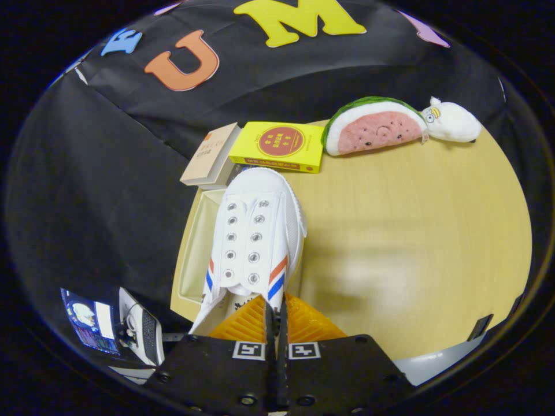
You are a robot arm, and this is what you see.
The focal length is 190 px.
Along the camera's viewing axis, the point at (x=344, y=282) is 333 millimeters out.
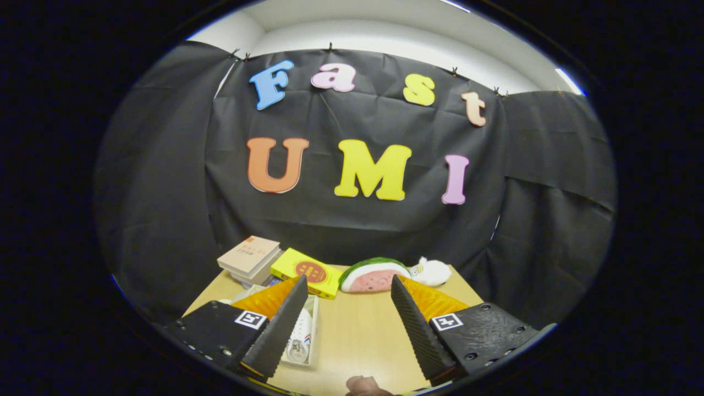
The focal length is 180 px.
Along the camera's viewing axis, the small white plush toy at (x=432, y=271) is 646 millimeters out.
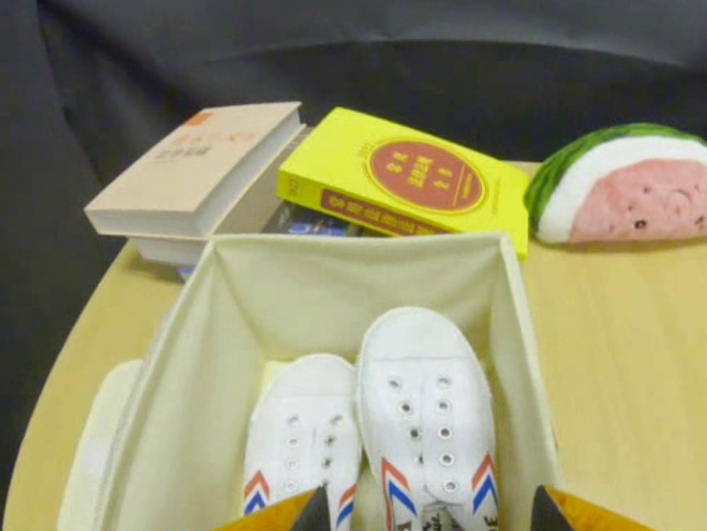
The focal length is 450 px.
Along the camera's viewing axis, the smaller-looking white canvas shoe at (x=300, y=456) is 265 millimeters out.
